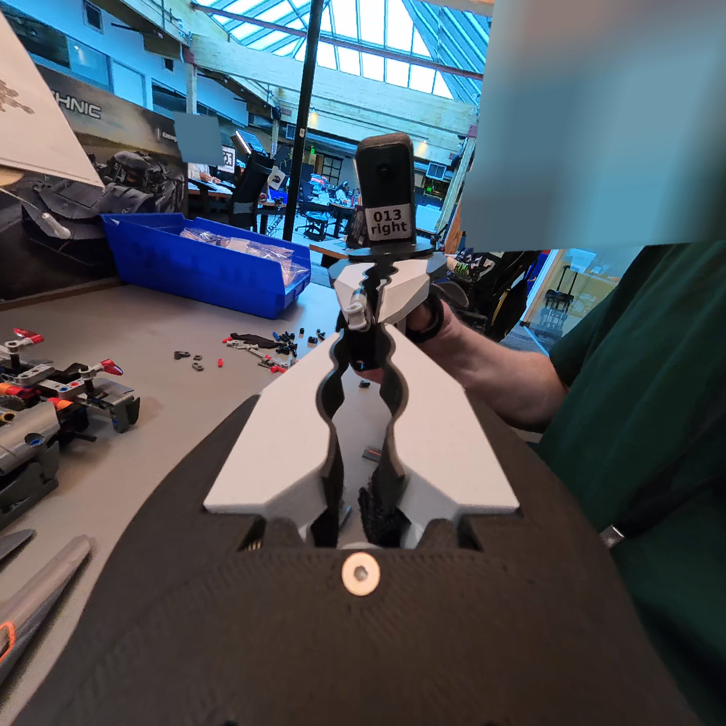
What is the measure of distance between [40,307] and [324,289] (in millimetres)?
510

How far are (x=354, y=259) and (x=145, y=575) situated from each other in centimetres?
23.6

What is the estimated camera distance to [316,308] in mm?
637

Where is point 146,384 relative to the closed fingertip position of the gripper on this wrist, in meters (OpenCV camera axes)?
(-0.223, 0.038, 0.162)

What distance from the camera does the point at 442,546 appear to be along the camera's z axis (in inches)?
2.19

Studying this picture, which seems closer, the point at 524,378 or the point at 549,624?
the point at 549,624

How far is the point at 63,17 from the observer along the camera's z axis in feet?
15.094

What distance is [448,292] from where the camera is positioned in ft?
2.098

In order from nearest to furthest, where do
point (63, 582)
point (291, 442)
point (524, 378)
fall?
point (291, 442) → point (63, 582) → point (524, 378)

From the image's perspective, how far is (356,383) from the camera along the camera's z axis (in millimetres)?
416

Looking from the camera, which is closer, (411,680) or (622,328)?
(411,680)

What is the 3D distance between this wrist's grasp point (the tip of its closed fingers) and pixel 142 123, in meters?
0.625

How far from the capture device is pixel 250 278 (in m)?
0.490

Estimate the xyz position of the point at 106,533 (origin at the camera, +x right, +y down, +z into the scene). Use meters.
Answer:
(-0.159, 0.106, 0.189)

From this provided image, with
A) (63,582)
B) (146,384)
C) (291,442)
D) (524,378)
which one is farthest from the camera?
(524,378)

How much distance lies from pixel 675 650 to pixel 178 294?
656 millimetres

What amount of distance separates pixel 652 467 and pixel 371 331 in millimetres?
214

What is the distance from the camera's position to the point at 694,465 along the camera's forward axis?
7.11 inches

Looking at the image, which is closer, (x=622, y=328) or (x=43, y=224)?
(x=622, y=328)

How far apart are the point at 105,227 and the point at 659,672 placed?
2.152 ft

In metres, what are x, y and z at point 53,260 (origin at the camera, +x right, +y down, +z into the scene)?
(-0.427, -0.141, 0.419)

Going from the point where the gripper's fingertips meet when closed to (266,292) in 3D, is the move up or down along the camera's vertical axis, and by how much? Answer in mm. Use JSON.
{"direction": "up", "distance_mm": 101}

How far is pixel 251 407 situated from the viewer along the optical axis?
0.088m

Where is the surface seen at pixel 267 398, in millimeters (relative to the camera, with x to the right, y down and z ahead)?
(-29, 11, 91)

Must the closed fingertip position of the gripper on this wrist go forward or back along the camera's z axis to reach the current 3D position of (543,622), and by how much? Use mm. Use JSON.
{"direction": "back", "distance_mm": 108}

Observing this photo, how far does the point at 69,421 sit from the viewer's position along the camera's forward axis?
22.7 cm

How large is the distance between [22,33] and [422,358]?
26.576 feet
